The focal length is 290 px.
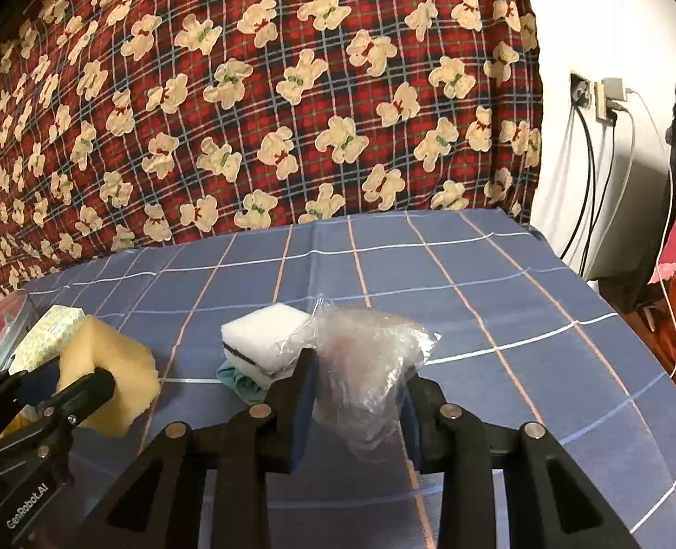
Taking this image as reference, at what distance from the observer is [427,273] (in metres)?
0.292

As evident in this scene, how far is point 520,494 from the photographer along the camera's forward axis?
0.044m

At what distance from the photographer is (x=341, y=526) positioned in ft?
0.334

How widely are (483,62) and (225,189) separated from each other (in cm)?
45.9

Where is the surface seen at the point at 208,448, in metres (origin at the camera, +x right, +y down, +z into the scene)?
(-0.038, 0.049, 0.064)

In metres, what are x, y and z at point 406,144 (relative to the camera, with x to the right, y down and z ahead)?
(0.101, -0.196, 0.388)

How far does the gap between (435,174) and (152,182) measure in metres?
0.455

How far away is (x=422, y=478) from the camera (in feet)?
0.394

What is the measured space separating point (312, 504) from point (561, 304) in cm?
27.3

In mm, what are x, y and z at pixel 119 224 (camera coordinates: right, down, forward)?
(-396, -92, 399)

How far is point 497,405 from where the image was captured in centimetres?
15.1

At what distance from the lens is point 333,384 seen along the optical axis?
4.08 inches

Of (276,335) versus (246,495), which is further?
(276,335)

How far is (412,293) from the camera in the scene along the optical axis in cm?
26.5

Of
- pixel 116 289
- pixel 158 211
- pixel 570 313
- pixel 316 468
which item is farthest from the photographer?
pixel 158 211

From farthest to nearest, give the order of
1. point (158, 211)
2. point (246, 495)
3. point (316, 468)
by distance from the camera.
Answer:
1. point (158, 211)
2. point (316, 468)
3. point (246, 495)

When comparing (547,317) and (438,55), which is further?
(438,55)

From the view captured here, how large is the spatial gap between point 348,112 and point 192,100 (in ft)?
0.760

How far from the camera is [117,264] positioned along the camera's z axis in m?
0.390

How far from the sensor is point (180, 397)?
0.178m

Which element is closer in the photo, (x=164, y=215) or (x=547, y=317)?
(x=547, y=317)

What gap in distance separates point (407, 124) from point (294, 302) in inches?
11.97

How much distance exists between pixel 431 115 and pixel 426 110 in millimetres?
11
